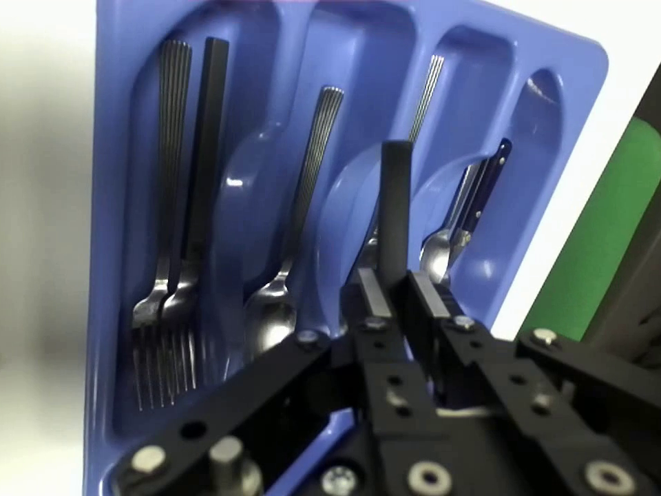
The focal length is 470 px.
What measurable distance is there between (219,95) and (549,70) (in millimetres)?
183

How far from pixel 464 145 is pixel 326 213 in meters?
0.091

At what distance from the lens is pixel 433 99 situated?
0.287m

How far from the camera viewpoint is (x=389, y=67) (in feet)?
0.771

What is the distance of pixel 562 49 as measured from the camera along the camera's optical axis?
0.264m

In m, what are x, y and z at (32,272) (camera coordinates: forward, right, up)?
(0.228, -0.150, -0.012)

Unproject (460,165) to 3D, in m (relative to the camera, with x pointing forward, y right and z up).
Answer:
(0.292, 0.078, 0.050)

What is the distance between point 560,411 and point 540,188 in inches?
10.16

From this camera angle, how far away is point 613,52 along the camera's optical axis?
1.175 feet

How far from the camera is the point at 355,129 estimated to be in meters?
0.258

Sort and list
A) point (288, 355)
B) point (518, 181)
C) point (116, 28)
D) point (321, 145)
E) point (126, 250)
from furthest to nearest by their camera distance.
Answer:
point (518, 181)
point (321, 145)
point (126, 250)
point (116, 28)
point (288, 355)

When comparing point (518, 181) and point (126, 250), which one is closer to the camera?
point (126, 250)

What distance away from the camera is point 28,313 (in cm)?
23.6

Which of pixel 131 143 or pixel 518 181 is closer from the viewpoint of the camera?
pixel 131 143

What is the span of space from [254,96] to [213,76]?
23 millimetres

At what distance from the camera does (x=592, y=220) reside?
434 millimetres

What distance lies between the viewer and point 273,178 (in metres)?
0.262

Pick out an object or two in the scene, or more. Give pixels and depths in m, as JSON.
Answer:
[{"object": "blue tray", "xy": [106, 206], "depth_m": 0.188}, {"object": "knife", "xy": [394, 206], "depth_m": 0.163}, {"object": "spoon", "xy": [271, 317], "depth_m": 0.288}]
